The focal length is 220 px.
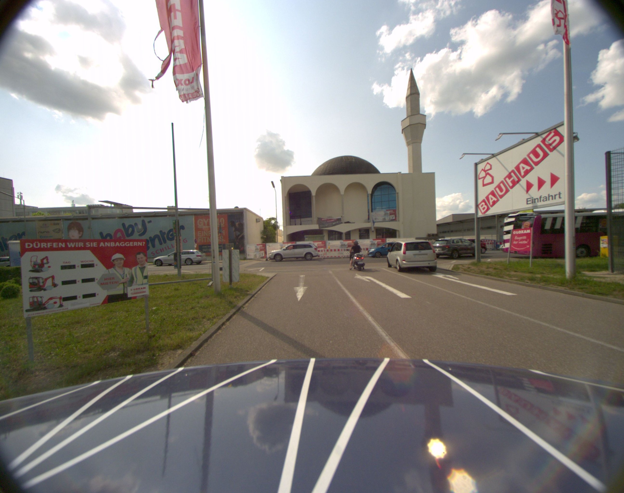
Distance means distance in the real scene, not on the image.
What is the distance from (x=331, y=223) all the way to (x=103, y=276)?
3036 cm

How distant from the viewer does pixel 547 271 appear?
29.2 ft

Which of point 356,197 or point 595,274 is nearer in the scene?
point 595,274

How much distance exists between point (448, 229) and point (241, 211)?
133 ft

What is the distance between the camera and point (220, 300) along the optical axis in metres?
6.21

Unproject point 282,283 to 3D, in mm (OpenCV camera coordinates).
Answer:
(-1306, 1501, 9407)

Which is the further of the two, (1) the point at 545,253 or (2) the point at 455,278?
(1) the point at 545,253

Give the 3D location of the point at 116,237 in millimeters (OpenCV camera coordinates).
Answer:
(-29069, -1616, 32320)

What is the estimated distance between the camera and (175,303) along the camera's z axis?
6.19 metres

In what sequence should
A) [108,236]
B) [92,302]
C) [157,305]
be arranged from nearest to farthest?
1. [92,302]
2. [157,305]
3. [108,236]

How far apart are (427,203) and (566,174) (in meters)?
29.0

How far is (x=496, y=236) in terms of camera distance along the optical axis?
33606 mm

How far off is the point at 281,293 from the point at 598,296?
8.59 m

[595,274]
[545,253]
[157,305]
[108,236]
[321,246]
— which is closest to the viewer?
[157,305]

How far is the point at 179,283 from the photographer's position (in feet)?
32.6

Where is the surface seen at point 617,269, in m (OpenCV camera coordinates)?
(10.15, 0.70, 7.30)

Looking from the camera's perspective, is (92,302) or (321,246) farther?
(321,246)

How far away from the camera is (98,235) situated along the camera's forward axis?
106ft

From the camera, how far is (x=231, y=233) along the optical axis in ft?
107

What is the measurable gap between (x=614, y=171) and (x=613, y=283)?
12.5 ft

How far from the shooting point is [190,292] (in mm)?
7706

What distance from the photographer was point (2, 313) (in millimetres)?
6131

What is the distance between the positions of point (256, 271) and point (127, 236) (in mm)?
29242
